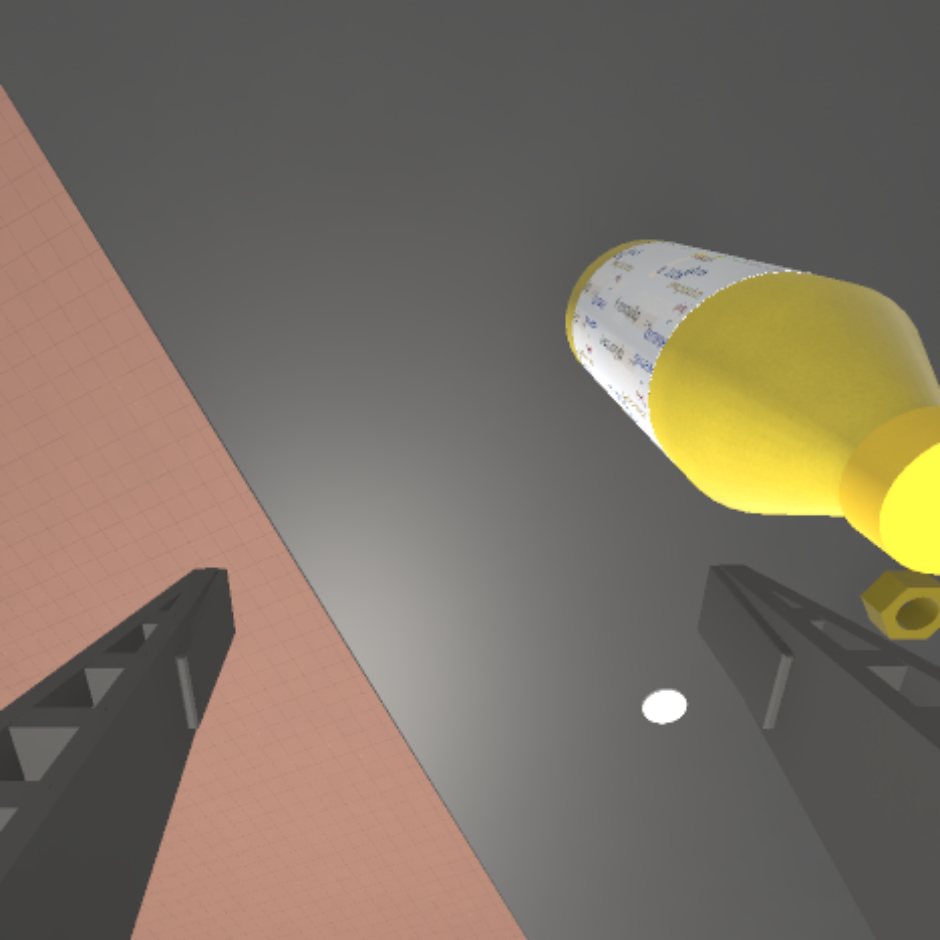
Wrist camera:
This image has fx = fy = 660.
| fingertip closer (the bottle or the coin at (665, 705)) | bottle |
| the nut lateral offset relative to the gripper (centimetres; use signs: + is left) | -26 |
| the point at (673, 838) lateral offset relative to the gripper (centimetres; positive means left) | -17 |
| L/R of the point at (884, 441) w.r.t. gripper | right |
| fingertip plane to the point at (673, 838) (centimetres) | 21 |
